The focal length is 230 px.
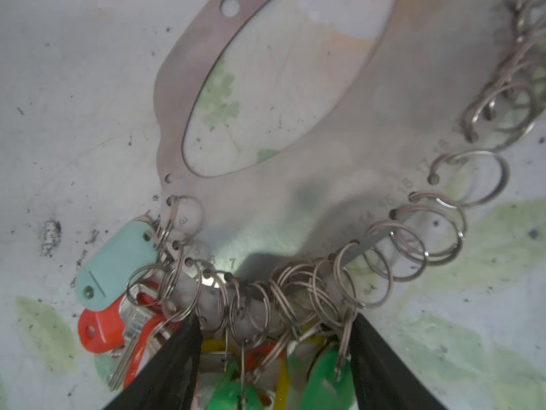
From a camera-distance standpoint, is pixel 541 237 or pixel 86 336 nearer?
pixel 541 237

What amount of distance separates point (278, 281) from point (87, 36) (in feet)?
0.46

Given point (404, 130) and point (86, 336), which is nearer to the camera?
point (404, 130)

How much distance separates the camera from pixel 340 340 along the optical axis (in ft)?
0.31

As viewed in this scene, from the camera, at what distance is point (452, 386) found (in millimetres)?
95

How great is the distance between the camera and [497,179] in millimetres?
88

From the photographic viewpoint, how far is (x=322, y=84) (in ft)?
0.31

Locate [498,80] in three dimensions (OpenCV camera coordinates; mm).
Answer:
(87, -45, 86)

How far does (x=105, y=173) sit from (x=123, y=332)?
71mm

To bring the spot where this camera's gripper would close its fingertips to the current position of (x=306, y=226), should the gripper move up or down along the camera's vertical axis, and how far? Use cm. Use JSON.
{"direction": "up", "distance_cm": 4.0}

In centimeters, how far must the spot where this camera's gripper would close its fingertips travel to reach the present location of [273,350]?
1.0

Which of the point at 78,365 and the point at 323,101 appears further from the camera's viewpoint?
the point at 78,365

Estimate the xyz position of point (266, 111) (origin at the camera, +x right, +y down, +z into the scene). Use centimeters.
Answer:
(-0.3, -3.8, 9.8)

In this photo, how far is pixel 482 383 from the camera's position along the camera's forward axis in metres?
0.09

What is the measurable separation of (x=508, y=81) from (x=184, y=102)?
0.432ft

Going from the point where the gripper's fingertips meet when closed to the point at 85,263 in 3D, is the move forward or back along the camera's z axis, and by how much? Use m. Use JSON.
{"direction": "forward", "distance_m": 0.018}

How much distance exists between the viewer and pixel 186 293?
0.11 metres

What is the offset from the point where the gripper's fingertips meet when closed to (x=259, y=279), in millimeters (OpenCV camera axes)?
(-6, -17, 7)

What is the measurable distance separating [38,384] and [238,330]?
0.11 metres

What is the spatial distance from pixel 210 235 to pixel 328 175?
5.8 centimetres

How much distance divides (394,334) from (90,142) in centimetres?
15.9

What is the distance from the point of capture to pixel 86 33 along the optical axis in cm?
10.7

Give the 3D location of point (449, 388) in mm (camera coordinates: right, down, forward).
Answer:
(72, 70, 95)

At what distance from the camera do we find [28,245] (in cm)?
11.8

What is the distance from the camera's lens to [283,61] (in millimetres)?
96
